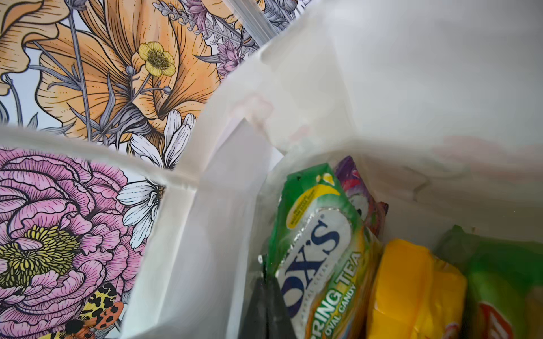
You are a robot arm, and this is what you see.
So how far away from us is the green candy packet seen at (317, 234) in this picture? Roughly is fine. ~11 centimetres
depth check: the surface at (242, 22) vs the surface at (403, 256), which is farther The surface at (242, 22)
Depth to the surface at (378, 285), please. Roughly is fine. ~11 centimetres
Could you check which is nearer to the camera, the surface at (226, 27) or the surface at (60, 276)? The surface at (60, 276)
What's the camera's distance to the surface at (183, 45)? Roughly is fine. ~40 centimetres
